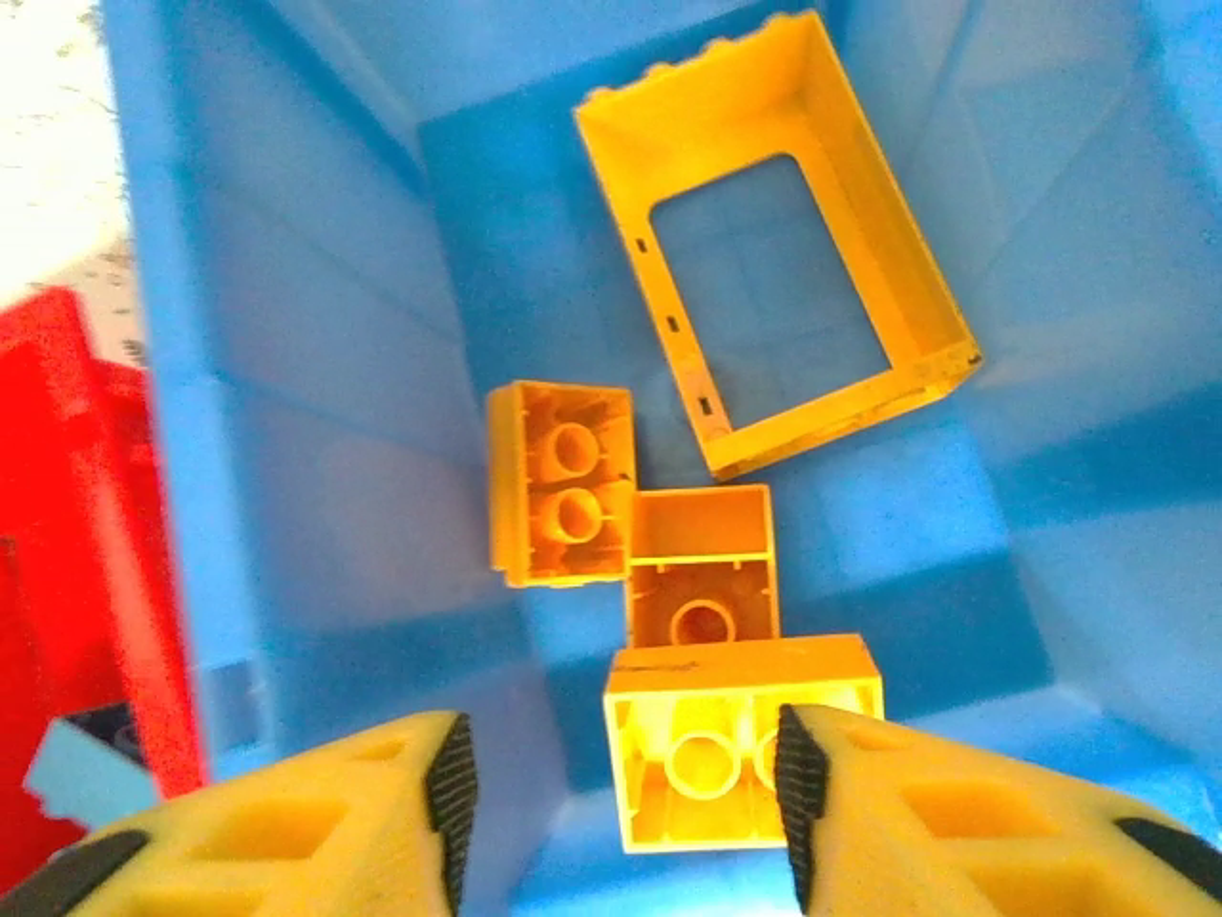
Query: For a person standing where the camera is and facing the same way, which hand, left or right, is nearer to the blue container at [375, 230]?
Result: left
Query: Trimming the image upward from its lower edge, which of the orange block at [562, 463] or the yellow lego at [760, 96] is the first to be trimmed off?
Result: the orange block
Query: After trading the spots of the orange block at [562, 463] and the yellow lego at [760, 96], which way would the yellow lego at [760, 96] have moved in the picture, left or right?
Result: left
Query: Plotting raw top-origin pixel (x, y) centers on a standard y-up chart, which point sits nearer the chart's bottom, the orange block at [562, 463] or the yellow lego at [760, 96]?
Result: the yellow lego
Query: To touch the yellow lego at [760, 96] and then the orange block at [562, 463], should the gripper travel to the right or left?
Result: left
